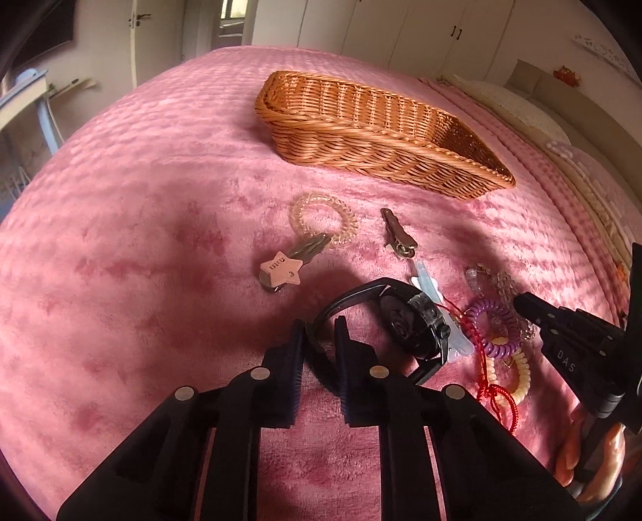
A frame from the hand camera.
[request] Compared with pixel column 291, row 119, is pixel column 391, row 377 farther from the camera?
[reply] no
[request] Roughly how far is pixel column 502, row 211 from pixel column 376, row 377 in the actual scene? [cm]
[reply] ~33.5 centimetres
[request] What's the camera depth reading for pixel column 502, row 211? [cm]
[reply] ~27.6 centimetres
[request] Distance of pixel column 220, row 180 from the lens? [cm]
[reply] ~18.5 centimetres
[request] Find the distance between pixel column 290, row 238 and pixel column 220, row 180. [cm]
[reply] ~8.5 centimetres
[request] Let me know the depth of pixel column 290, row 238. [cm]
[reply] ~16.4 centimetres
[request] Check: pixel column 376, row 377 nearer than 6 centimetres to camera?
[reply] no
